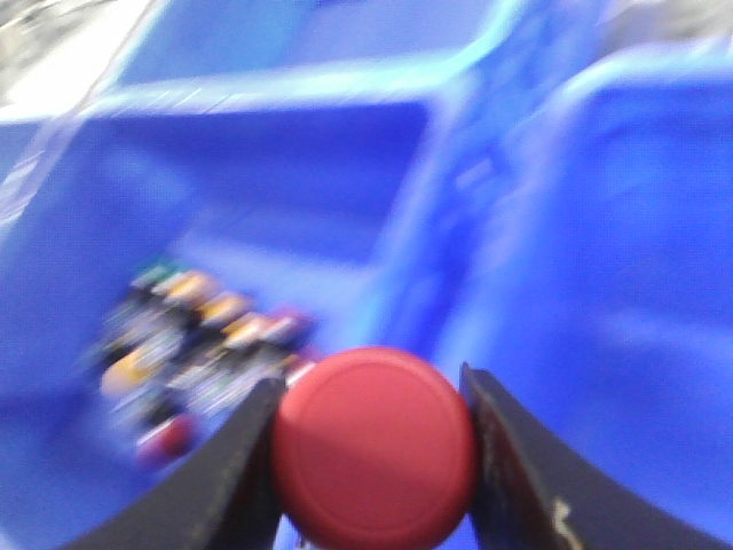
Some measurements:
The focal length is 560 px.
Could you work out the distance between the red button near [377, 448] and the spot at [544, 258]?
[A] 306 mm
[B] 189 mm

B

The spot at [544, 258] is it farther from camera than the red button near [377, 448]?
[A] Yes
[B] No

A

Does the spot at [394, 324] sit beyond the 150 mm mark from the camera?
[A] Yes
[B] No

A

Find the distance between the spot at [370, 446] and the camera.
[A] 56 mm
[B] 98 mm
[C] 18 mm
[D] 32 mm

B

The spot at [370, 93] vs the spot at [18, 330]: is the first one farther from the camera?
[A] No
[B] Yes

A

In this picture, how far from the camera is the spot at [430, 46]?
[A] 2763 mm
[B] 601 mm
[C] 1288 mm
[D] 5926 mm

B

